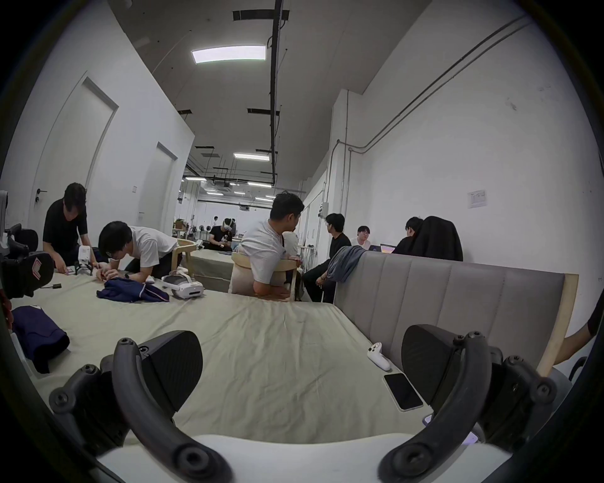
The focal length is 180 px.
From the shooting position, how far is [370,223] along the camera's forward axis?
3.353 meters

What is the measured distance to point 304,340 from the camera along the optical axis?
62.8 cm

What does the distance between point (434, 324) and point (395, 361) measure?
0.215 m

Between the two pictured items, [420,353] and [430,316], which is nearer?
[420,353]

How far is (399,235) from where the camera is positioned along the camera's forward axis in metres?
2.403

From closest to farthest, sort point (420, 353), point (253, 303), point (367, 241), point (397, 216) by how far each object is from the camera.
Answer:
point (420, 353) < point (253, 303) < point (397, 216) < point (367, 241)

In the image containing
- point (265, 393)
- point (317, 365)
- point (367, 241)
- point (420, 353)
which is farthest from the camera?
point (367, 241)

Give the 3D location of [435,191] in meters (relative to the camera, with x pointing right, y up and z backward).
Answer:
(1.612, 0.608, -1.724)

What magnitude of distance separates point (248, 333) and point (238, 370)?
0.221m

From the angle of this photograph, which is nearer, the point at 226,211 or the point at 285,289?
the point at 285,289

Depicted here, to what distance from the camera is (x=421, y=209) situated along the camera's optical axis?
1970 millimetres

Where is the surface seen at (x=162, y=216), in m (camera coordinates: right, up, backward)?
(-2.923, 0.544, -2.988)

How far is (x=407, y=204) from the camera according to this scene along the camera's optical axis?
2.260 meters

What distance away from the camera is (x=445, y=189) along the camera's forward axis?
1.548m

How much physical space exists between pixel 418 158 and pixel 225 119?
6.475 m

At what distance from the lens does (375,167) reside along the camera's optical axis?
3290mm

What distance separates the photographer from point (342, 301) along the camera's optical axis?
1007 millimetres

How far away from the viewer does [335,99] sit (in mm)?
4268

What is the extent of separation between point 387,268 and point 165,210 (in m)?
4.077

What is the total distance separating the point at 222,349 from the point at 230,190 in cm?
765.2

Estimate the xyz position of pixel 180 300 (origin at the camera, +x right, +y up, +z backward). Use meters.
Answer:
(-0.629, -0.302, -0.757)

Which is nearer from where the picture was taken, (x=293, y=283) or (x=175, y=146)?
(x=293, y=283)

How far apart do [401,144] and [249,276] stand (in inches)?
118.39
